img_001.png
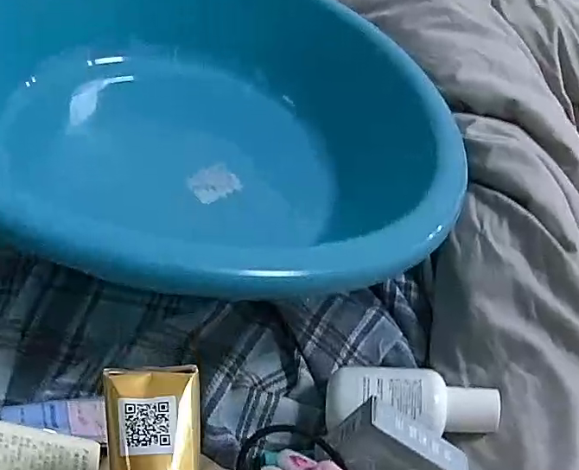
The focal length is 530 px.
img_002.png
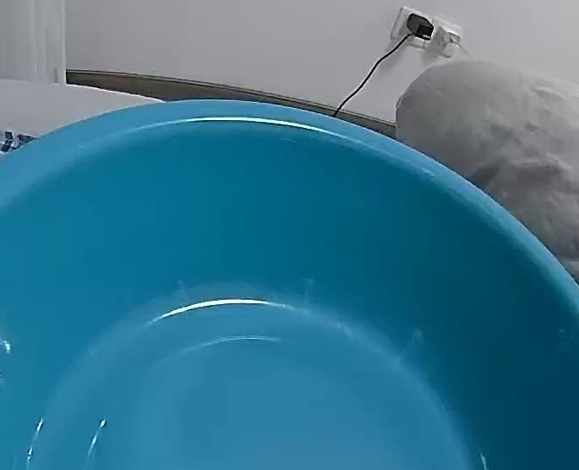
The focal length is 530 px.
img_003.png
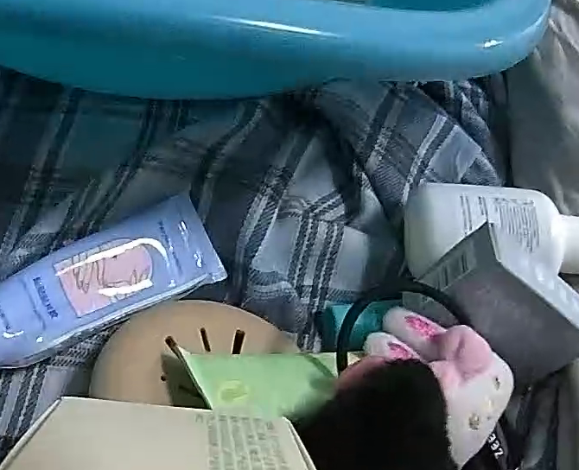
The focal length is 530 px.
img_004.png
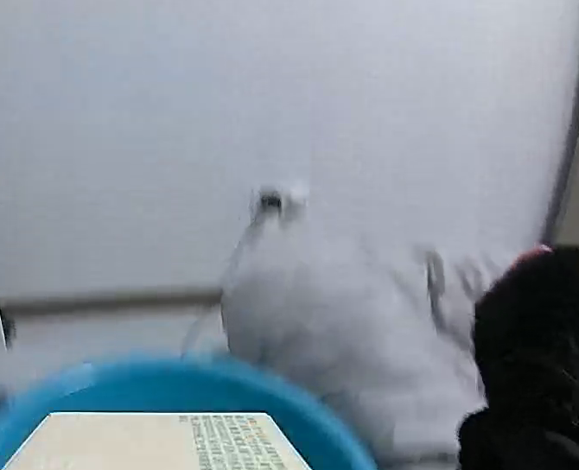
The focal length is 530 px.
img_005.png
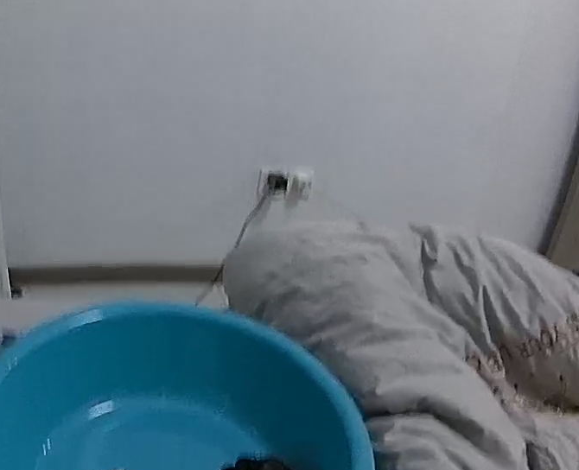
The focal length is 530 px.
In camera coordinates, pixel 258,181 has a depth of 1.605 m.
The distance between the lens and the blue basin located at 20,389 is 0.413 m.
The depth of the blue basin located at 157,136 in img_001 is 0.374 m.
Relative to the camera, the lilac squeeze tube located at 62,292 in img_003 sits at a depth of 0.153 m.
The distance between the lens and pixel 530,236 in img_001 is 0.309 m.
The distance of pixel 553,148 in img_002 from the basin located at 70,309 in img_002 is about 0.321 m.
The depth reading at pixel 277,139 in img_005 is 1.566 m.
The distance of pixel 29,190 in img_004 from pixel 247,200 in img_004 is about 0.615 m.
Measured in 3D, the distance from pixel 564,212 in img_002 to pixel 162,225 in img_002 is 0.246 m.
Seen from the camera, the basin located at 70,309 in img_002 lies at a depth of 0.215 m.
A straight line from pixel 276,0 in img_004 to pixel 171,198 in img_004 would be 0.638 m long.
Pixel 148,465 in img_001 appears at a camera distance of 0.093 m.
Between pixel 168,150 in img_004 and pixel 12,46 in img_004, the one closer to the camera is pixel 12,46 in img_004.
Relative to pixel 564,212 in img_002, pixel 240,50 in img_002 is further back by 0.942 m.
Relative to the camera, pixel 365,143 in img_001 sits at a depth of 0.389 m.
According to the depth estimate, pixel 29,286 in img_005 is 1.457 m from the camera.
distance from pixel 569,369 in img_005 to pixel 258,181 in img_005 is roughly 1.141 m
